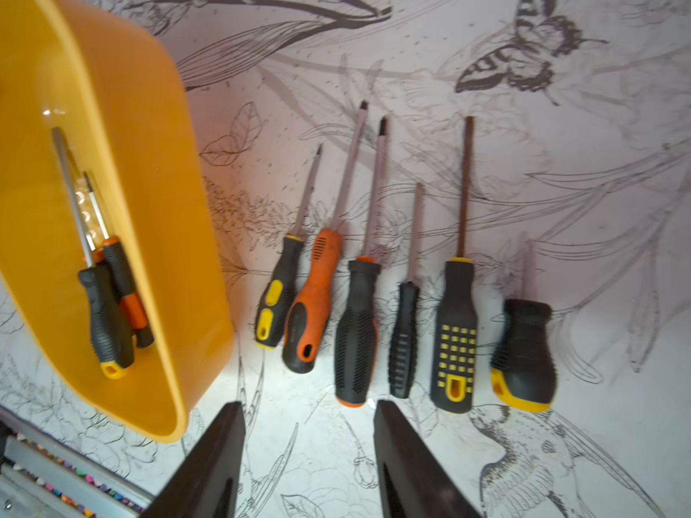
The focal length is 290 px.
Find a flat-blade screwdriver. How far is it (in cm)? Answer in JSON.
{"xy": [454, 339], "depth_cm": 18.7}
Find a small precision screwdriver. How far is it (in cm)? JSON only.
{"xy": [279, 294], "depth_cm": 22.3}
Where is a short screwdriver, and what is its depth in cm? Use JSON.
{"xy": [308, 317], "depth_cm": 20.7}
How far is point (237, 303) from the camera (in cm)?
25.6
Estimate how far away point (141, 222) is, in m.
0.13
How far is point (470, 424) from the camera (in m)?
0.21
